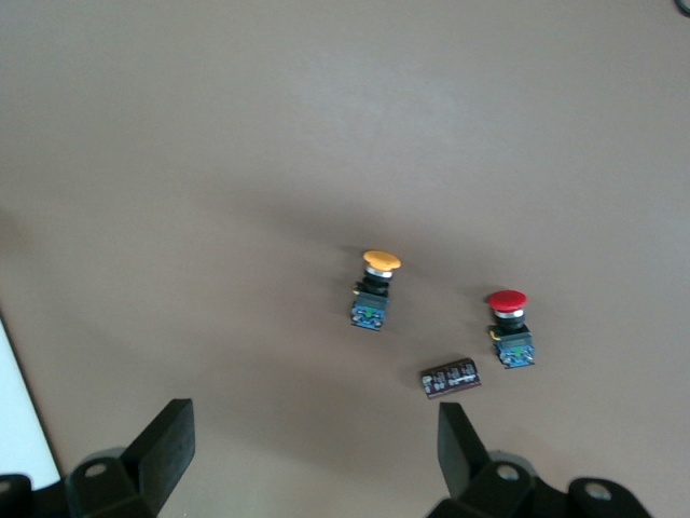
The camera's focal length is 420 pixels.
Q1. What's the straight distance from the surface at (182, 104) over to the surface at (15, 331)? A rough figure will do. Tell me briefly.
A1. Measured point to point, the surface at (182, 104) and the surface at (15, 331) are 36 cm apart.

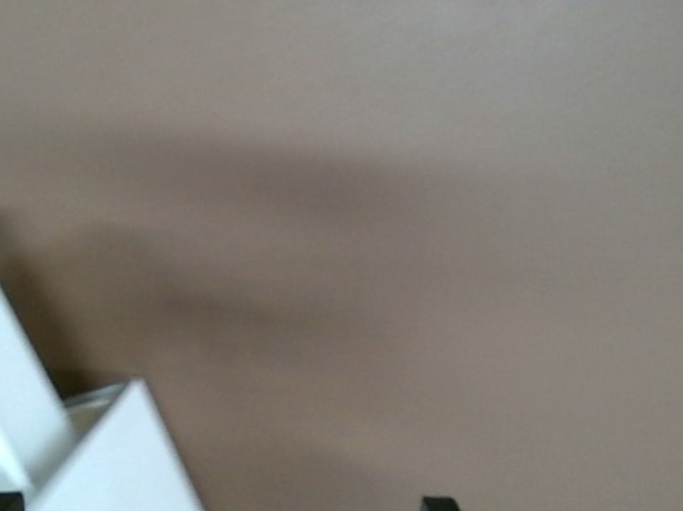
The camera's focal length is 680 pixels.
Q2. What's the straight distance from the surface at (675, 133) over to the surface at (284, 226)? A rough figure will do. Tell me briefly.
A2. Measured point to point, the surface at (675, 133) and the surface at (284, 226) are 23 cm apart.

